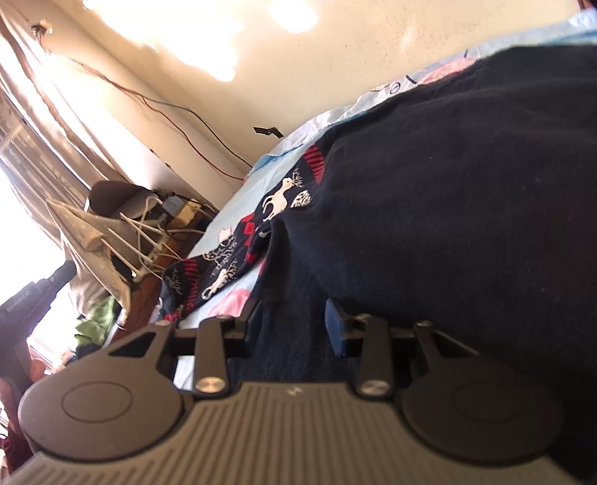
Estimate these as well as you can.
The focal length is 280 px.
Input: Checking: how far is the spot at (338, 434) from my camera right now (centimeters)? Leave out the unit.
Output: 4.3
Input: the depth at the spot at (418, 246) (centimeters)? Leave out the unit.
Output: 13.2
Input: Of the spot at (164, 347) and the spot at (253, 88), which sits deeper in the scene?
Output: spot at (253, 88)
